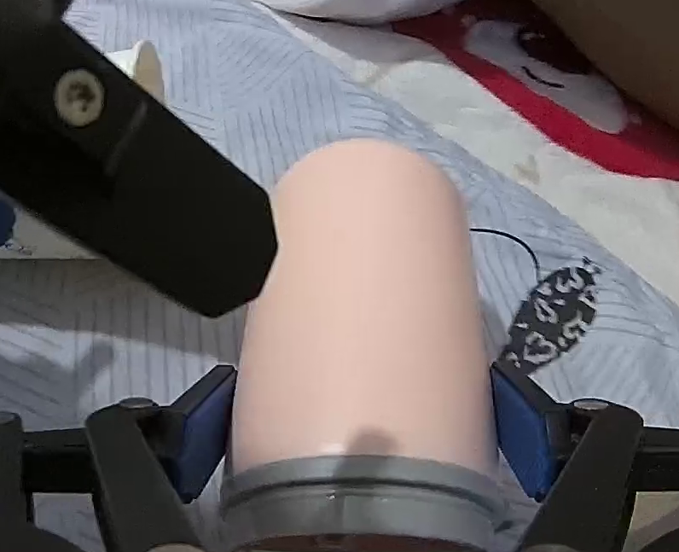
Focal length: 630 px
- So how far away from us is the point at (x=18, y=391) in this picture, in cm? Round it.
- 17cm.
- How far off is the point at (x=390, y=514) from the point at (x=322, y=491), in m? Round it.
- 0.01m.
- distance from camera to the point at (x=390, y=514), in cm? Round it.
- 10cm.
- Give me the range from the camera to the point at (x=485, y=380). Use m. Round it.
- 0.12m.
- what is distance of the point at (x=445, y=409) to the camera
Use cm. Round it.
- 11cm.
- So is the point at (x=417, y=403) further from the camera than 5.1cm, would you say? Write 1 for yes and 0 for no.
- 1
